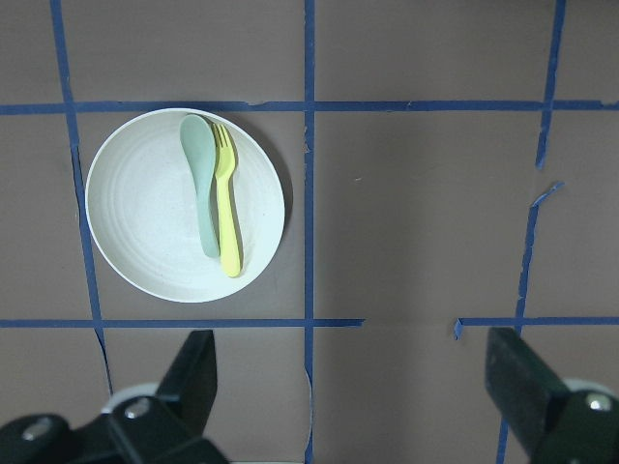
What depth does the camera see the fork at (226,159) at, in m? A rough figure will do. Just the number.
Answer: 0.45
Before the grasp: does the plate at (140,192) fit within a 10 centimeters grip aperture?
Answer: no
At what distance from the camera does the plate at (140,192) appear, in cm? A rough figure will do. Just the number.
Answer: 47
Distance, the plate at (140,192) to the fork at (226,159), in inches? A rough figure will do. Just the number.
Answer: 4
